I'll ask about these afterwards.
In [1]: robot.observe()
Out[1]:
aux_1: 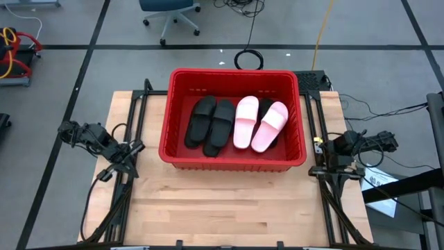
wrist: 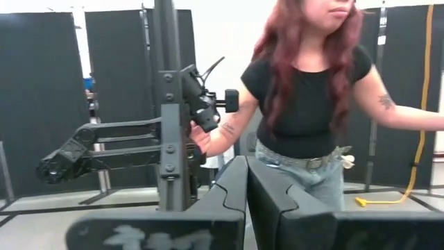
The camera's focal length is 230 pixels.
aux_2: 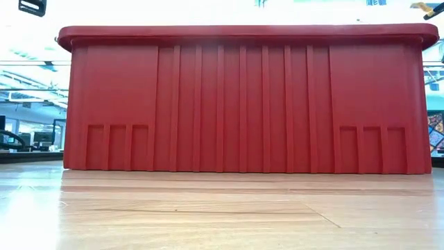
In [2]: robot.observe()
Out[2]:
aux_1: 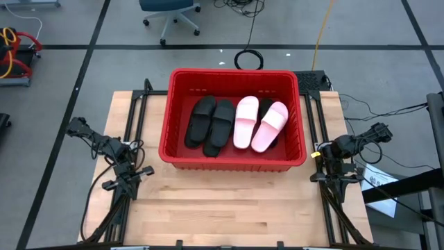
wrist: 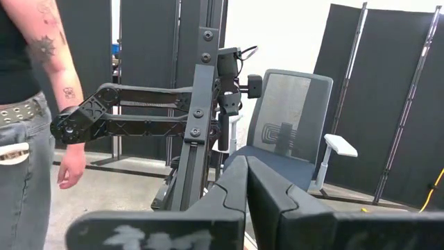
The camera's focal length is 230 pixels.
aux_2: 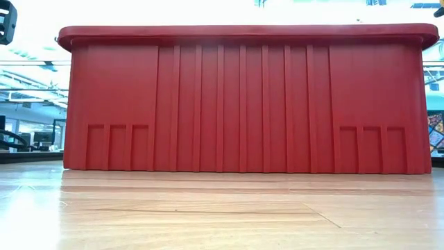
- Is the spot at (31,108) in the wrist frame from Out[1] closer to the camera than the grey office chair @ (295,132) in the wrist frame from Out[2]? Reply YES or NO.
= NO
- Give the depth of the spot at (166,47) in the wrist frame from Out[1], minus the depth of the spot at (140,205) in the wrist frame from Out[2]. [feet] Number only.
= -5.2
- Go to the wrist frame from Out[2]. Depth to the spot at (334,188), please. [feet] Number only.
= 7.7
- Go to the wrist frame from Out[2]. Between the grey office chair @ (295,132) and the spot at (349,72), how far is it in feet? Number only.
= 3.2
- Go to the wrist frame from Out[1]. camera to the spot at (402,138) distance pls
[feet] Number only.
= 7.0
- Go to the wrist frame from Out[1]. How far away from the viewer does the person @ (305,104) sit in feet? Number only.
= 2.3
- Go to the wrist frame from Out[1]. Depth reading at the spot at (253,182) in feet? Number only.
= 0.3
